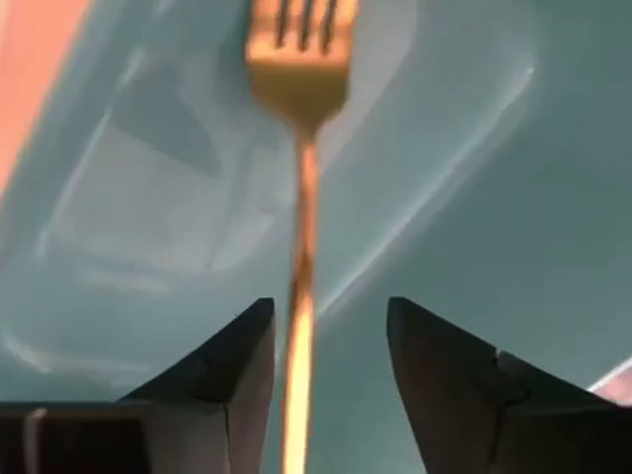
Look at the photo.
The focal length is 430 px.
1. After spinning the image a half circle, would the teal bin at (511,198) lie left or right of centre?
left
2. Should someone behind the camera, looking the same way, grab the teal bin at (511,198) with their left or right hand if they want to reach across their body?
left
